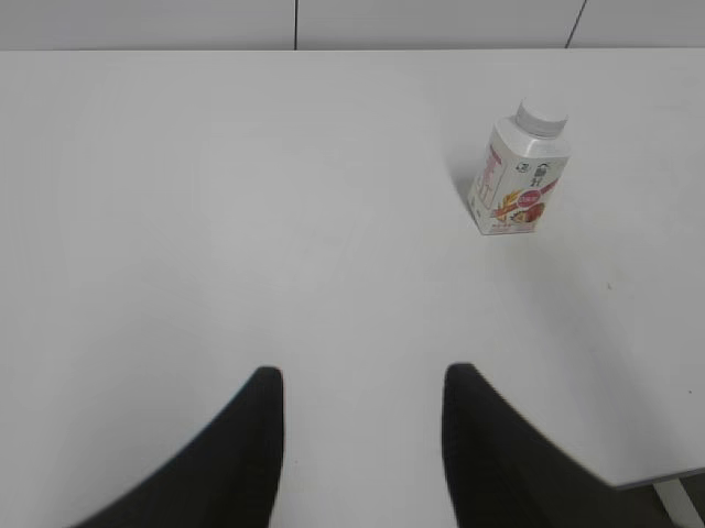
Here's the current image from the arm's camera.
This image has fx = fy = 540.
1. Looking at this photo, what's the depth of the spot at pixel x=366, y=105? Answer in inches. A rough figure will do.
25in
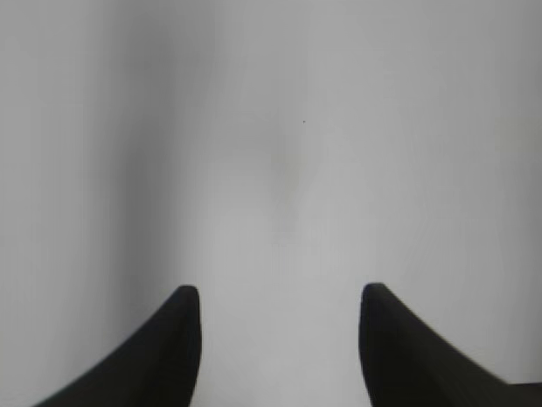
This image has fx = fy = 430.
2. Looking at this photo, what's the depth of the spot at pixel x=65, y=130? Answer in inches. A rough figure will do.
13in
